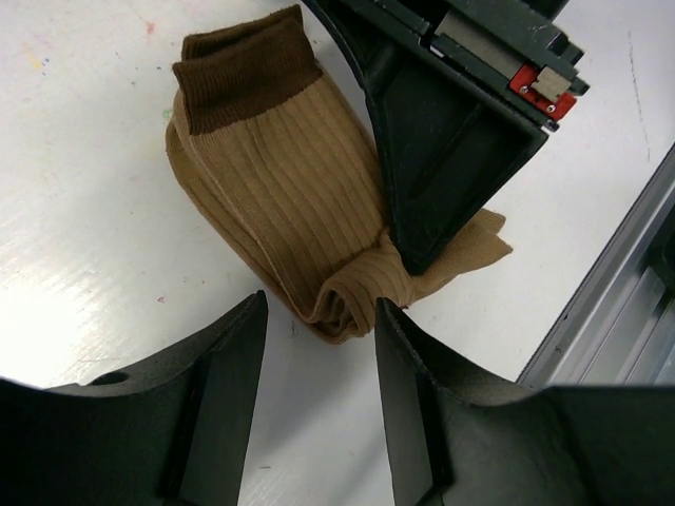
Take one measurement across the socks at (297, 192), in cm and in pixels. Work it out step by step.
True size ≈ 8.2 cm
Endpoints: (236, 253), (363, 129)
Size in the image = √((363 − 236)² + (253 − 129)²) = 177 px
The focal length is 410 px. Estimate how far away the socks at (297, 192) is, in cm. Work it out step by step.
Distance = focal length × true size ÷ size in the image = 410 × 8.2 ÷ 177 = 19.0 cm
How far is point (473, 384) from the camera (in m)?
0.072
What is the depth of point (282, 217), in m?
0.177
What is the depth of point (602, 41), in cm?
29.2
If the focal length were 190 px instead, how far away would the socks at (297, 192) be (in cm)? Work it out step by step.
Distance = focal length × true size ÷ size in the image = 190 × 8.2 ÷ 177 = 8.8 cm
